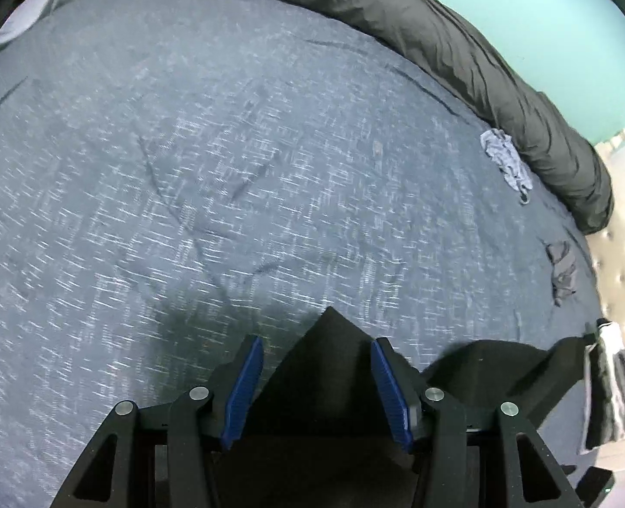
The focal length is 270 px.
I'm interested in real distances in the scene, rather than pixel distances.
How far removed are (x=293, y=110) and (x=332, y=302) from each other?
0.635 feet

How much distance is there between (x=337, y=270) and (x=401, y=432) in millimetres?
136

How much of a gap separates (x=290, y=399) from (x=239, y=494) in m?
0.067

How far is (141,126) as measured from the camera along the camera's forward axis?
172mm

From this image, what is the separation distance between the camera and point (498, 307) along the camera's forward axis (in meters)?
0.276

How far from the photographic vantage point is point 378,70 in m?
0.371

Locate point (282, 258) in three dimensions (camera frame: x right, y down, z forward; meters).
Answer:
(-0.020, 0.003, 0.180)

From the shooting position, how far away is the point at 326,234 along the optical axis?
0.661 ft

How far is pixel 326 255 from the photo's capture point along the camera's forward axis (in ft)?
0.639

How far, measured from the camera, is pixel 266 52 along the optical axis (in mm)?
276

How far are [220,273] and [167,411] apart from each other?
10.1cm

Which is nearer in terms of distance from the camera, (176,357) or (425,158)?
(176,357)

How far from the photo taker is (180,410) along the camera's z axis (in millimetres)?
61

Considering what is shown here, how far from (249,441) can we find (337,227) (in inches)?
6.38

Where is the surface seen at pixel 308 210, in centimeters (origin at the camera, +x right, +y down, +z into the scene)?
(-0.3, -3.3, 20.3)

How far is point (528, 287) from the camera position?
13.46 inches

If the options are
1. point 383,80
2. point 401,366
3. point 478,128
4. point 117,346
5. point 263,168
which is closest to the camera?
point 401,366

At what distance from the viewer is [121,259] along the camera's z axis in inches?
5.29

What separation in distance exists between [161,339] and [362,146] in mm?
249

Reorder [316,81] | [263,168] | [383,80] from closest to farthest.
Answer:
[263,168] < [316,81] < [383,80]

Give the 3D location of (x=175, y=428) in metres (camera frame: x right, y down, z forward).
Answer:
(-0.038, 0.047, 0.054)

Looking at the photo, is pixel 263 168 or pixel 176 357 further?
pixel 263 168

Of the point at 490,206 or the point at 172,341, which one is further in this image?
the point at 490,206
